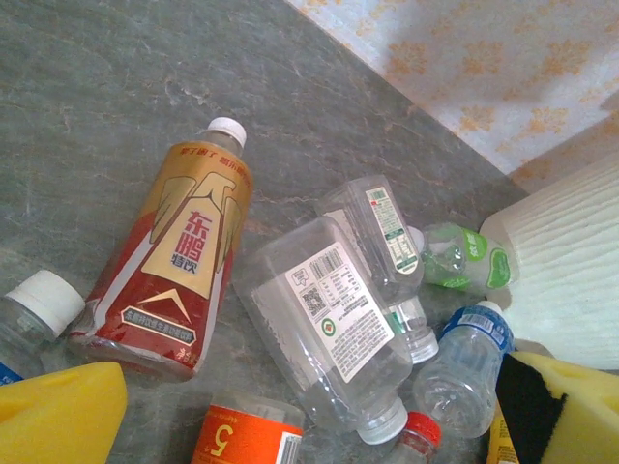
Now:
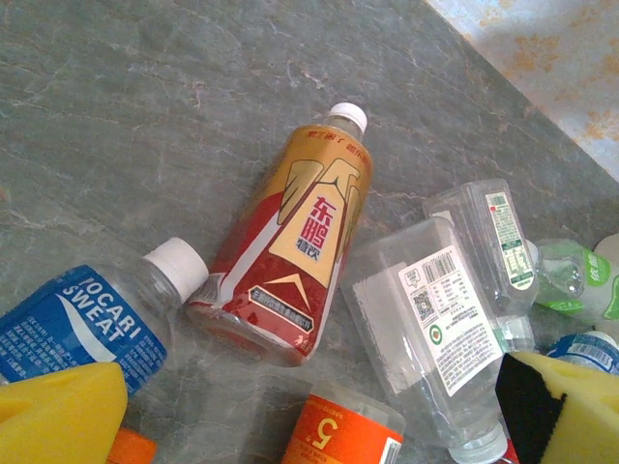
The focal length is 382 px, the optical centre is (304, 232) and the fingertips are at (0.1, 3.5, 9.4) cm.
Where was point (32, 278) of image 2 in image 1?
out of view
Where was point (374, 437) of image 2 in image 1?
[270, 434]
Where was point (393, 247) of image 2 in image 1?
[277, 251]
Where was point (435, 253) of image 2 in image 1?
[322, 251]
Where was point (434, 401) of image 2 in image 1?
[332, 389]
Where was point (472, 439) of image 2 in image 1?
[374, 418]
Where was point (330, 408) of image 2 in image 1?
[225, 415]
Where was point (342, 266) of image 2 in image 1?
[227, 275]
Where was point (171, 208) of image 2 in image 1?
[45, 239]
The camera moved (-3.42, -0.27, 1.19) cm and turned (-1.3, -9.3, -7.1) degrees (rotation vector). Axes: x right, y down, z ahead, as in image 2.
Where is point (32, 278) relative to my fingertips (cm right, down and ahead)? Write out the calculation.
Match in image 1: out of view, so can't triangulate
Depth by eye: about 19.8 cm
Right of the camera: about -14.3 cm
Down from the camera: about 2.4 cm
Offset = (right, down, depth) - fingertips = (-14.3, 2.4, 19.8) - (0.1, 3.5, 9.4) = (-14.4, -1.1, 10.4) cm
Would the fingertips close on that exact spot? no
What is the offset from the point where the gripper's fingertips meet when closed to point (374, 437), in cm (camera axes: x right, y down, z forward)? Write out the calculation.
Match in image 1: (270, 434)
Lens distortion: small
Corrected for the turn = (270, 434) rotated by (1.3, 9.3, 7.1) degrees = (308, 420)
Disparity in x = 308 - 374 = -66 px
Pixels from centre = 308 - 304 = 4 px
Depth = (focal length * move right - pixels from centre * move ahead) / disparity = (382 * (-3.42) - 4 * 1.19) / (-66) = (-1306.44 - 4.76) / (-66) = -1311.2 / (-66) = 19.9 cm
Right of the camera = (x - centre x) * depth / focal length = (374 - 304) * 19.9 / 382 = 3.6 cm
Down from the camera = (y - centre y) * depth / focal length = (437 - 232) * 19.9 / 382 = 10.7 cm
Offset = (right, down, depth) - fingertips = (3.6, 10.7, 19.9) - (0.1, 3.5, 9.4) = (3.5, 7.2, 10.5) cm
Would the fingertips close on that exact spot? no
